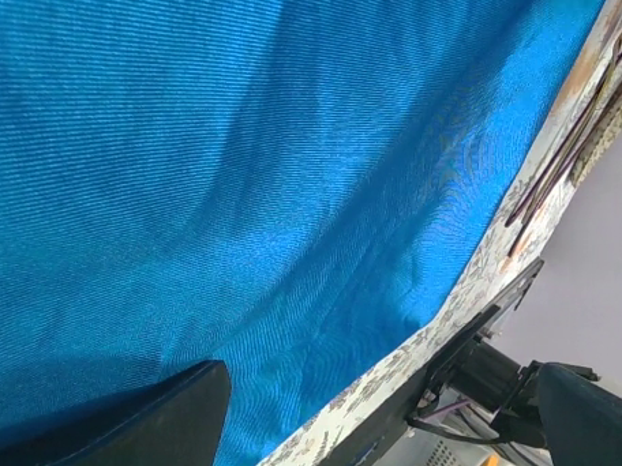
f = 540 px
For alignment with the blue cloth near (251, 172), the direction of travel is left.
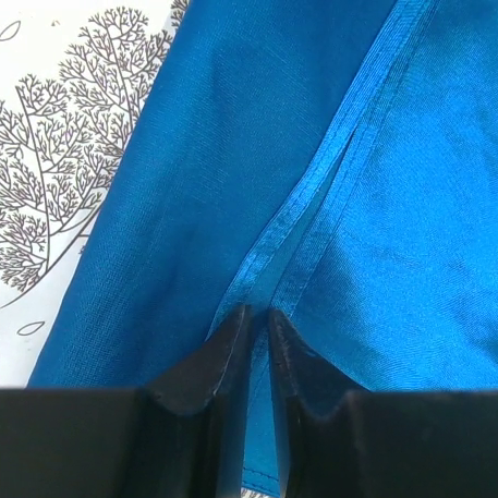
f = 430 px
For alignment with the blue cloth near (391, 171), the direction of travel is right.
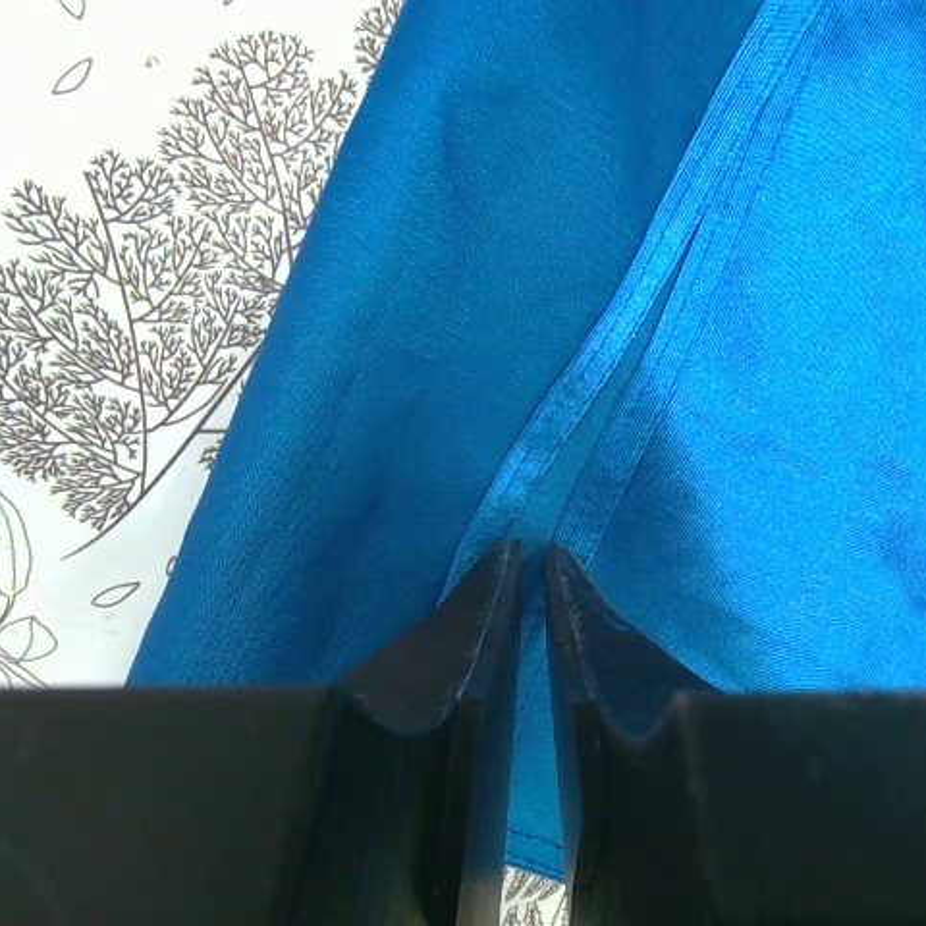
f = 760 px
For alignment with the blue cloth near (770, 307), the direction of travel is right.
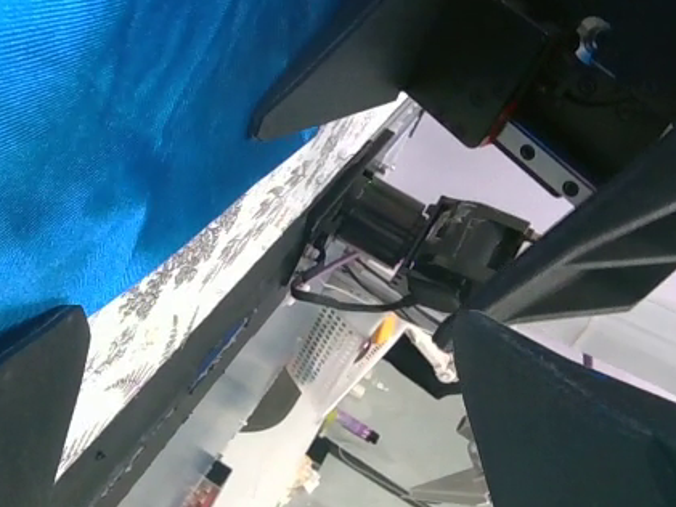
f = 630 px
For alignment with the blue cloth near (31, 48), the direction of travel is left.
